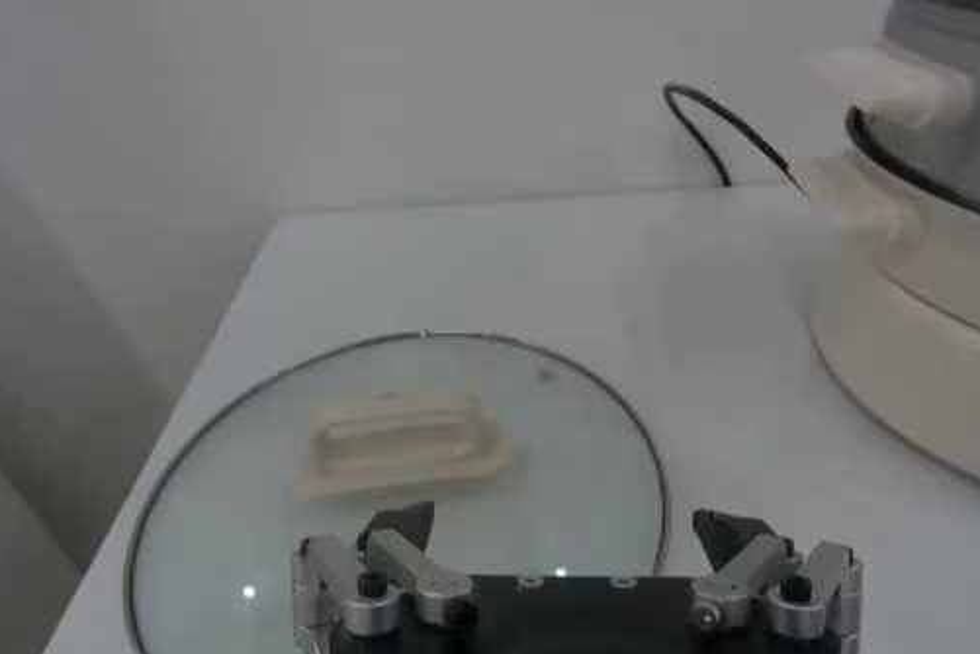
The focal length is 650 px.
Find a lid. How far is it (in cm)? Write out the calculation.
Pixel: (560, 510)
Edges: (127, 621), (624, 403)
Apparent size = √((624 − 127)² + (621 − 403)²) = 543 px
Real size ≈ 28.6 cm
Depth = focal length × real size ÷ apparent size = 650 × 28.6 ÷ 543 = 34.2 cm
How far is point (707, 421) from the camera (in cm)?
40.2
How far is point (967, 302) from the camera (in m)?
0.317
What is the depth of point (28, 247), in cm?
63.6
